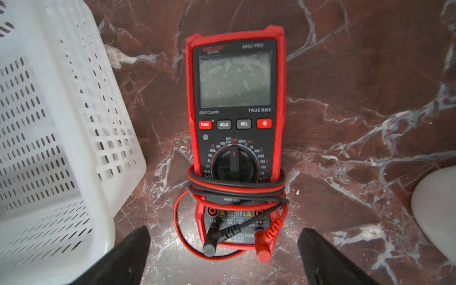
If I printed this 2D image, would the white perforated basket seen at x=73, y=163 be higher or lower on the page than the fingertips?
higher

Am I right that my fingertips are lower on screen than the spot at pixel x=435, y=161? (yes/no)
yes

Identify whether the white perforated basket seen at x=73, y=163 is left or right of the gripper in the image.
left

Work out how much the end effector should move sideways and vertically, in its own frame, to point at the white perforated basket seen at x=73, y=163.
left by 3.4 inches and up by 1.4 inches

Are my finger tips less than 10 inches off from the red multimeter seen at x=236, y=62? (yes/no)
yes

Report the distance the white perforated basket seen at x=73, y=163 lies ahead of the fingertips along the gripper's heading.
about 0.6 inches

